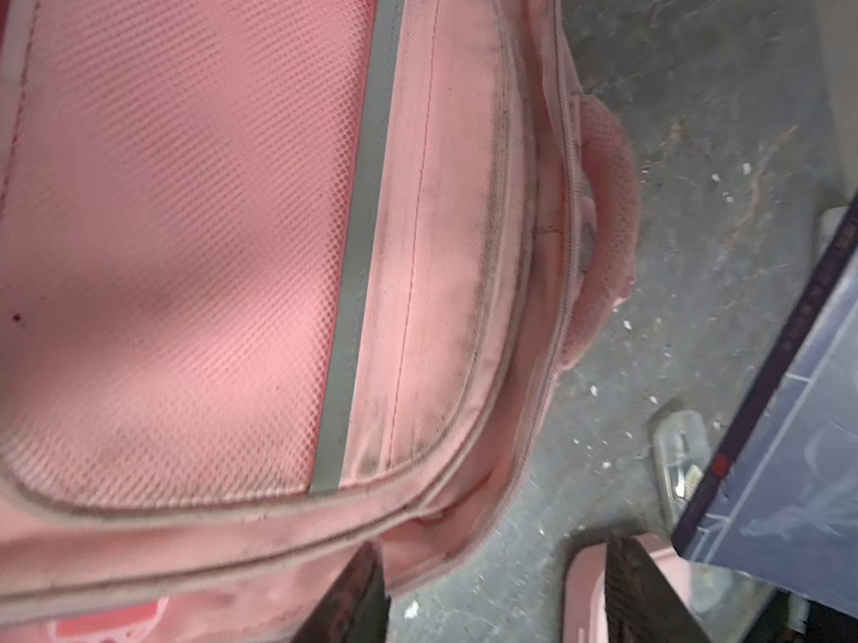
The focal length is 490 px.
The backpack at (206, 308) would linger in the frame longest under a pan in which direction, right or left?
Left
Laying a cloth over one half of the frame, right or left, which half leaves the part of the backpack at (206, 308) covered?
Left
